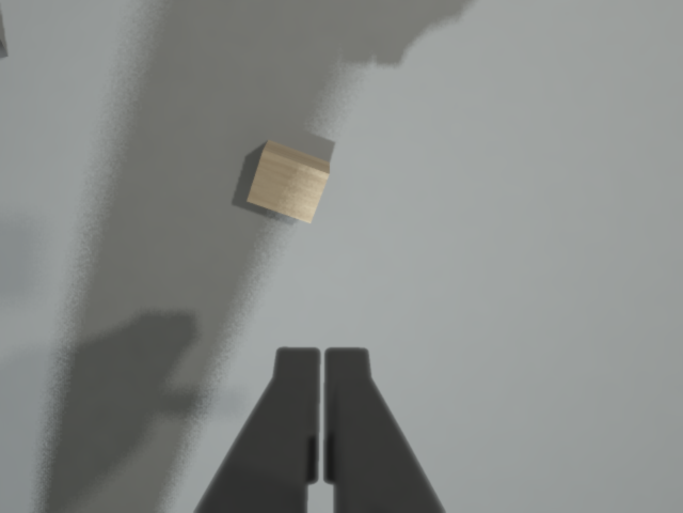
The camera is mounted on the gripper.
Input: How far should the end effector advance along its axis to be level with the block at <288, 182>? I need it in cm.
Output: 10.0
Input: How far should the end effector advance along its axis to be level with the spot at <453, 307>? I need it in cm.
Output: 11.5
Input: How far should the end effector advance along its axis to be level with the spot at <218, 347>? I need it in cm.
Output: 11.6
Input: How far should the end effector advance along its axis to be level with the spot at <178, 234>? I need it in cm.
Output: 11.7
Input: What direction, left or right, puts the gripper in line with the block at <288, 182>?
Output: left
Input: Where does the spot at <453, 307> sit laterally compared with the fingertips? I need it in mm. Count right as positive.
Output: 60
